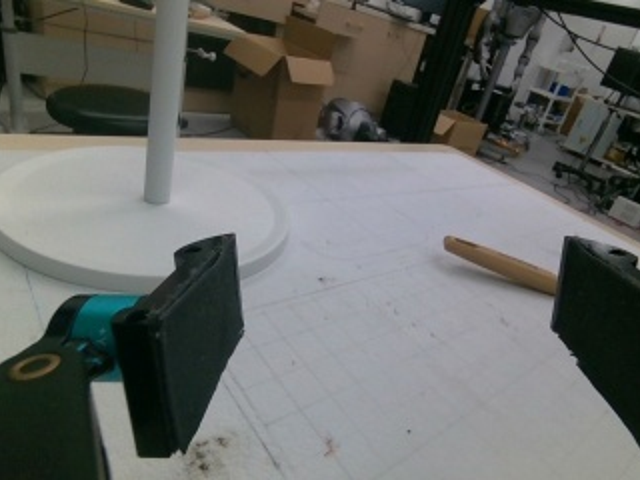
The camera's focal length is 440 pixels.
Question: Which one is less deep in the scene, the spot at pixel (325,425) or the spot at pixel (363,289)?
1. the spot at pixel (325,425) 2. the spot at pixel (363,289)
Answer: 1

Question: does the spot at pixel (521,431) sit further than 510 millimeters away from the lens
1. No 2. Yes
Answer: 1

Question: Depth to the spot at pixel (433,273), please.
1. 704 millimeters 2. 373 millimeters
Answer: 2

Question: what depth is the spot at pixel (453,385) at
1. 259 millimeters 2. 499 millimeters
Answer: 1

